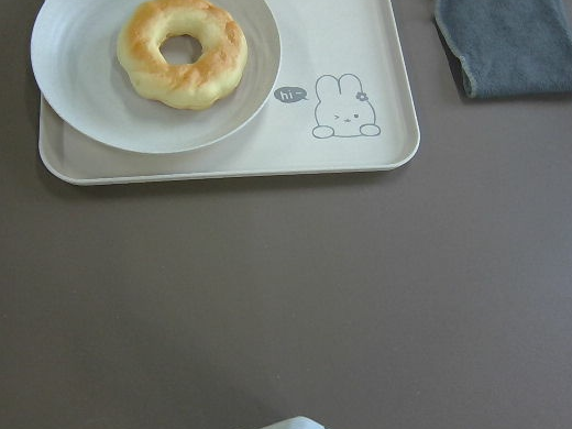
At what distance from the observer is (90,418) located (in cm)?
33.4

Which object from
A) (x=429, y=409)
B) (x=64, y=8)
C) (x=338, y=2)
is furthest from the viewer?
(x=338, y=2)

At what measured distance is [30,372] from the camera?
0.339m

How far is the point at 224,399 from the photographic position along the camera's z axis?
1.153ft

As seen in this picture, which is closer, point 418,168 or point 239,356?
point 239,356

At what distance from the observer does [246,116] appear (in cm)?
41.1

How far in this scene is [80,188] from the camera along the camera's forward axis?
15.36 inches

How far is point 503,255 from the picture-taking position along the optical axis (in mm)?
423

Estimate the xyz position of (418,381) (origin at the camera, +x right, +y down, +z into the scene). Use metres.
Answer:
(0.097, 0.123, 0.376)

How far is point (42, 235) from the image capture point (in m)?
0.373

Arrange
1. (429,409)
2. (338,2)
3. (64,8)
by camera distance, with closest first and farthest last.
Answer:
(429,409), (64,8), (338,2)

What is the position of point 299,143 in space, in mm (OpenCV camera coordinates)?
(11, -59, 429)

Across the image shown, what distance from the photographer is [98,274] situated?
36.9 cm

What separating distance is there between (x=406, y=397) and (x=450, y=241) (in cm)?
13.0

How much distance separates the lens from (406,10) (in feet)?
1.638

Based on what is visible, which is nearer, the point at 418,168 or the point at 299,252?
the point at 299,252

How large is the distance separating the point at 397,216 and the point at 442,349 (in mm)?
109

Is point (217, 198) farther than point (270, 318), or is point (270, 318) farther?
point (217, 198)

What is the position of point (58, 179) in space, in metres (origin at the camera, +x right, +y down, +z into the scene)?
(-0.176, -0.027, 0.390)

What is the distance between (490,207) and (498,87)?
113 millimetres

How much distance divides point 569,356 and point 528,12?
0.324m

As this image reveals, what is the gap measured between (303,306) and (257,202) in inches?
3.51

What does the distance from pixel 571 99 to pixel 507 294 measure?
0.679 feet
